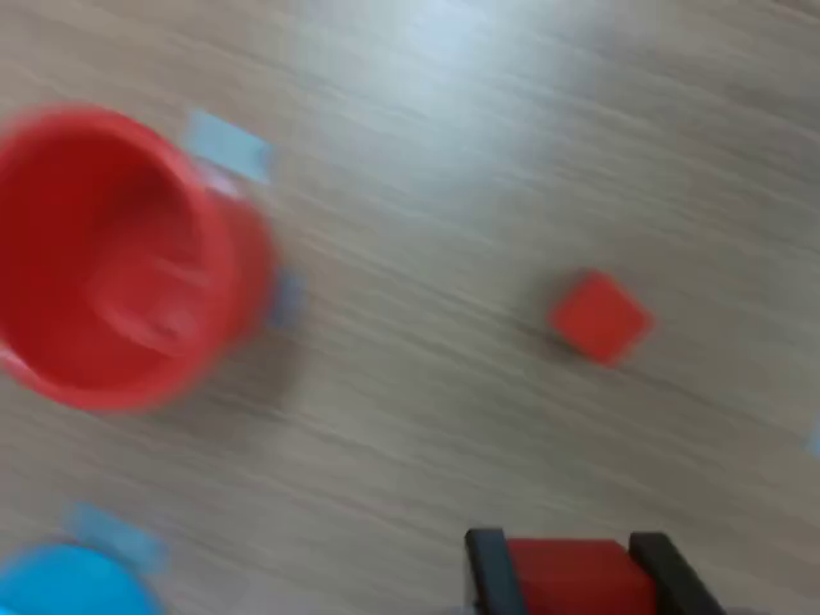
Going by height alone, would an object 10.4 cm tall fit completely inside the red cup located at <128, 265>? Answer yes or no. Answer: No.
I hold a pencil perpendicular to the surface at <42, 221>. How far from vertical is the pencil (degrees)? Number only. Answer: 85
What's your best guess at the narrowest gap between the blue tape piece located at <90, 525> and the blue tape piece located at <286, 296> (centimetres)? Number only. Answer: 10.8
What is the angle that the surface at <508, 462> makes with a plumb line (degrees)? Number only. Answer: 90
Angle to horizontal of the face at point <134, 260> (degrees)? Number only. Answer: 8
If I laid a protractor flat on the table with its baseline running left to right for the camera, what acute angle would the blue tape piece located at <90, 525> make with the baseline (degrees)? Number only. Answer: 22
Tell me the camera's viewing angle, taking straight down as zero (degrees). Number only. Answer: 11
